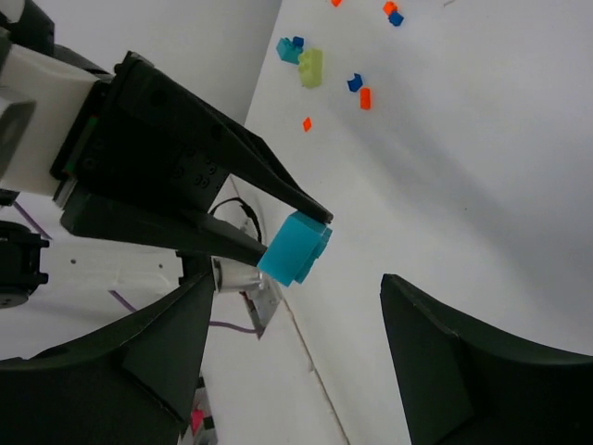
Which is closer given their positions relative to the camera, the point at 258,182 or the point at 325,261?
the point at 258,182

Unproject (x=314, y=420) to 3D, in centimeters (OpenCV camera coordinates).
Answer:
(1.6, 28.3, 53.0)

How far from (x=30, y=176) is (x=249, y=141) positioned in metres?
0.111

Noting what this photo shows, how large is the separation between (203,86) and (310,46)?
309 mm

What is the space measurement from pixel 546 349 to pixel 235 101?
819mm

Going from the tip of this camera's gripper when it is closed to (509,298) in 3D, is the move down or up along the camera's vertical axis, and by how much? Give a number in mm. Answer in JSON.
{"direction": "down", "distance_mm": 37}

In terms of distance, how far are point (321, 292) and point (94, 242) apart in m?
0.322

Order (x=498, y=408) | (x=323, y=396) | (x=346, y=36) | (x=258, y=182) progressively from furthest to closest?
(x=323, y=396)
(x=346, y=36)
(x=258, y=182)
(x=498, y=408)

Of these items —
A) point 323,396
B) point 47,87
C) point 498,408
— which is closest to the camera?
point 498,408

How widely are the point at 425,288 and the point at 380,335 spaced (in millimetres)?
91

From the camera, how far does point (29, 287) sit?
16.75 inches

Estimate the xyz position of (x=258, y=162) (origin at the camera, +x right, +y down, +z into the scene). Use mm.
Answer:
(-23, -33, 190)

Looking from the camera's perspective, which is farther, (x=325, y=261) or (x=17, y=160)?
(x=325, y=261)

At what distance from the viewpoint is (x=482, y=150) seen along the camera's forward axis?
1.037 feet

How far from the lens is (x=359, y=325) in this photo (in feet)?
1.497

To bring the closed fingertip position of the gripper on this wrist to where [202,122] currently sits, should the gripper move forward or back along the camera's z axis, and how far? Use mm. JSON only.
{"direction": "forward", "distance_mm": 24}

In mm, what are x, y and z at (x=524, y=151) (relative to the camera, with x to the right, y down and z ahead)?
(175, -60, 285)

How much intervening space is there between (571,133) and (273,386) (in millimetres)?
572

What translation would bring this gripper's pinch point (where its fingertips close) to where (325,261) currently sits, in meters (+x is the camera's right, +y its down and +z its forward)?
(0.034, 0.028, 0.367)

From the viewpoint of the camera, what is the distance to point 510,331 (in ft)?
0.969

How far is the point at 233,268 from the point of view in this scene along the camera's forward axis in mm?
647

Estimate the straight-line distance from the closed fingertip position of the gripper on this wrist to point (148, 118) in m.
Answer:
0.095

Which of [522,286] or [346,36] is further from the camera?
[346,36]

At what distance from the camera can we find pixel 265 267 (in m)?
0.182

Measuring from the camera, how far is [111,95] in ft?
0.507

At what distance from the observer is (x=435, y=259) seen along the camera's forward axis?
0.358m

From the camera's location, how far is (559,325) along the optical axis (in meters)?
0.265
